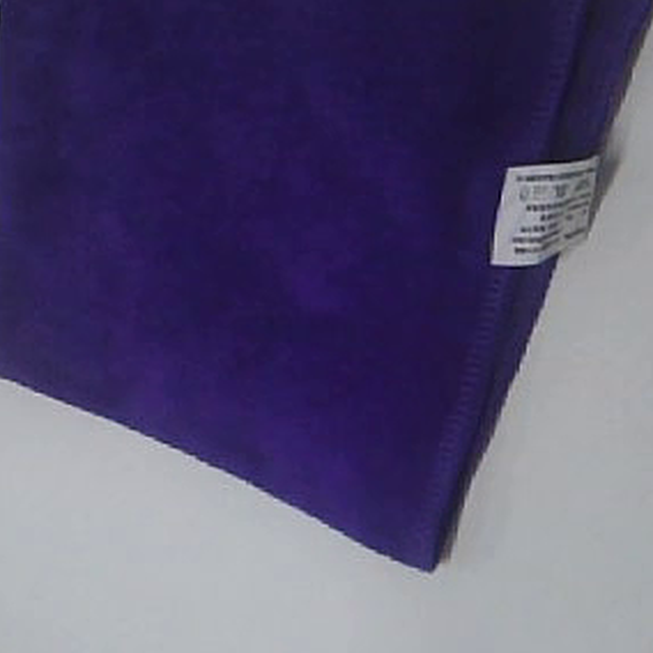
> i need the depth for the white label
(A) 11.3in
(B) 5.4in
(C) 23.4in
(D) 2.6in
(A) 11.3in
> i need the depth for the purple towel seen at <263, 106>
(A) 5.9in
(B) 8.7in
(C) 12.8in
(C) 12.8in
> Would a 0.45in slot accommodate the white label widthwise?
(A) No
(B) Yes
(A) No
